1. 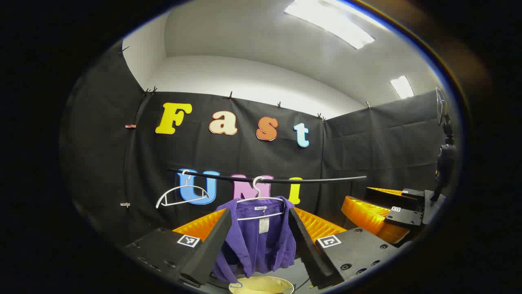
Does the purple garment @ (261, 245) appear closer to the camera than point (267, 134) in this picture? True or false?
True
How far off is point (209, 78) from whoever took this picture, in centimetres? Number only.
148.0
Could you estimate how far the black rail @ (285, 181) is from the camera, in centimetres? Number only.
45.3
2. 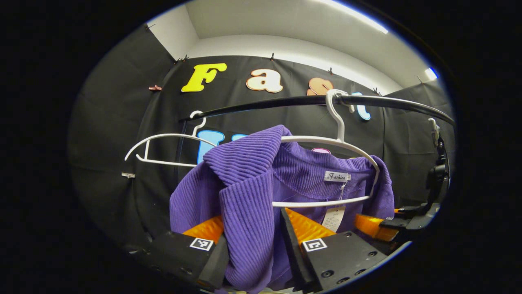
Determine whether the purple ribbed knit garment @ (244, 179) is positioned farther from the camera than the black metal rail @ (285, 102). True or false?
False
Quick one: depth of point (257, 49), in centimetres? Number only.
113.7
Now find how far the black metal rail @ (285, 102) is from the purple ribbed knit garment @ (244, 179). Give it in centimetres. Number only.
17.3
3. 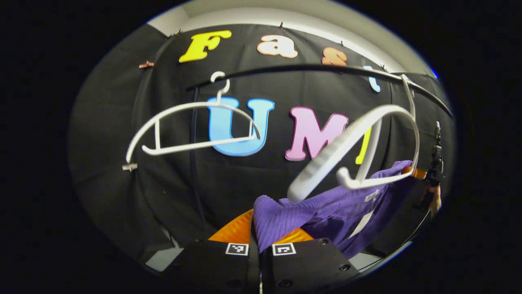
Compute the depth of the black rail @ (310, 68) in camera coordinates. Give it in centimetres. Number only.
15.3
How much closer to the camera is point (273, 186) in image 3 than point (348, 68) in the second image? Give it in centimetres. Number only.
46.8
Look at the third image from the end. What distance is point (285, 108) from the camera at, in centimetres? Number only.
129.6
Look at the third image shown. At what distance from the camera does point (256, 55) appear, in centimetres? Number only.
54.1
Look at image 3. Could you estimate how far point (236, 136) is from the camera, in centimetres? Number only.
61.5
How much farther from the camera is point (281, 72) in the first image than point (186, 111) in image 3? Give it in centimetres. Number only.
130.7
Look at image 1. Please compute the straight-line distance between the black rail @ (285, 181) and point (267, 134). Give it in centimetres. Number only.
74.6
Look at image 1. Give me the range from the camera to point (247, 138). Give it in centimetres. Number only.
108.2
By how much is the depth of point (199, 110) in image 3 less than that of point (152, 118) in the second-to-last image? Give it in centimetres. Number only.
12.5
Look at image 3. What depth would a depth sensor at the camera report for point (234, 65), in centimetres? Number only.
54.7
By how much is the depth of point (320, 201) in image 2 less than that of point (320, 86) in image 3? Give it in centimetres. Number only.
42.5
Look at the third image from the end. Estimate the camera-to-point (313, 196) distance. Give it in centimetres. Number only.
115.9
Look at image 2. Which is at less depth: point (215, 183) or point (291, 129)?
point (215, 183)
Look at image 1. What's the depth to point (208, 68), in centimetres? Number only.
151.7
